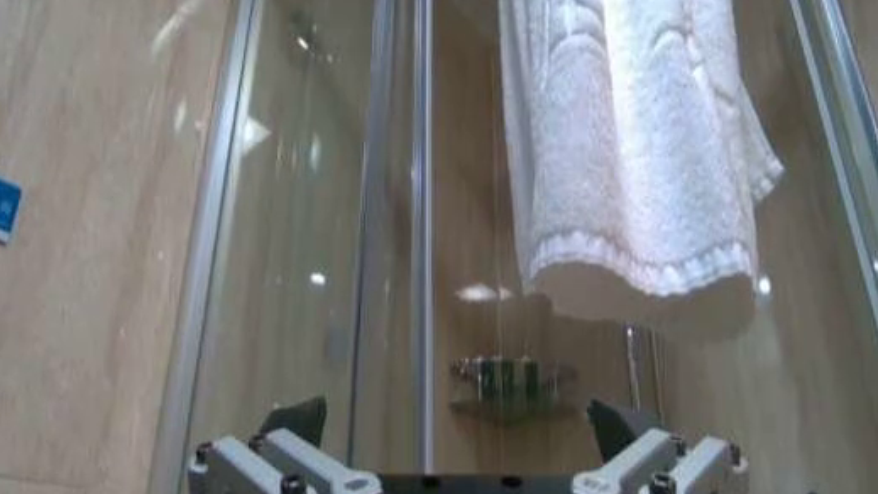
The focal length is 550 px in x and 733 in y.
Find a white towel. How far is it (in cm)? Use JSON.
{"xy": [640, 156], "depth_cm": 42.1}
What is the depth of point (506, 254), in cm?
149.5
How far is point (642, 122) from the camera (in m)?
0.432
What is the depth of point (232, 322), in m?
0.829
